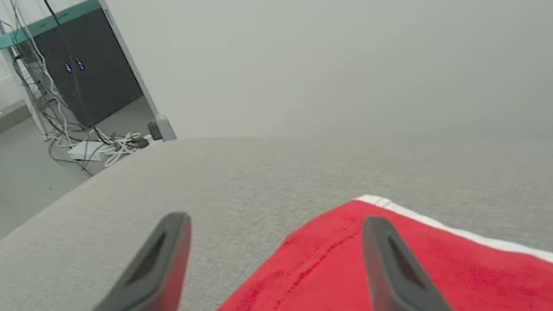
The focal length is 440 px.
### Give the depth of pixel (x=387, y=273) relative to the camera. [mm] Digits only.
87

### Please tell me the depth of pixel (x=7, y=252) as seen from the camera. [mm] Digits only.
446

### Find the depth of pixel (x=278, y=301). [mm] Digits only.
176

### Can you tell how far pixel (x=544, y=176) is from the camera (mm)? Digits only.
295

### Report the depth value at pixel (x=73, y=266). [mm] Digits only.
368

